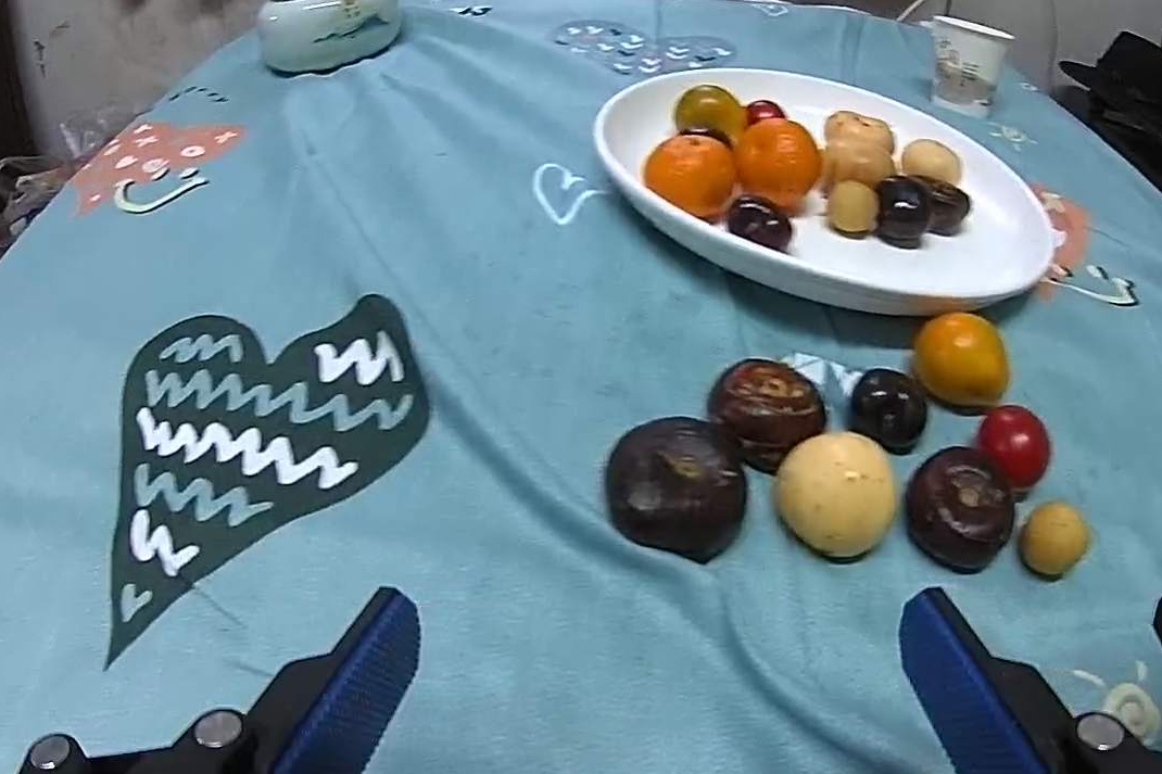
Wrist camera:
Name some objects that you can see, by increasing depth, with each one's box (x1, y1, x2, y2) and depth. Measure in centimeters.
round yellow fruit: [774, 432, 898, 560], 18.6 cm
round yellow fruit: [1019, 502, 1091, 579], 18.9 cm
dark round plum: [605, 417, 748, 563], 19.0 cm
dark round plum: [906, 447, 1015, 572], 19.7 cm
red cherry tomato: [975, 405, 1051, 490], 21.2 cm
dark round plum: [708, 359, 826, 473], 21.7 cm
dark round plum: [849, 369, 929, 455], 22.6 cm
round yellow fruit: [913, 312, 1010, 409], 23.6 cm
dark round plum: [725, 195, 794, 252], 28.1 cm
dark round plum: [875, 176, 931, 249], 30.9 cm
dark round plum: [914, 177, 972, 236], 32.4 cm
white oval plate: [595, 69, 1054, 316], 32.5 cm
round yellow fruit: [900, 139, 963, 188], 35.3 cm
round yellow fruit: [825, 111, 897, 156], 36.0 cm
white paper cup: [929, 16, 1013, 117], 45.8 cm

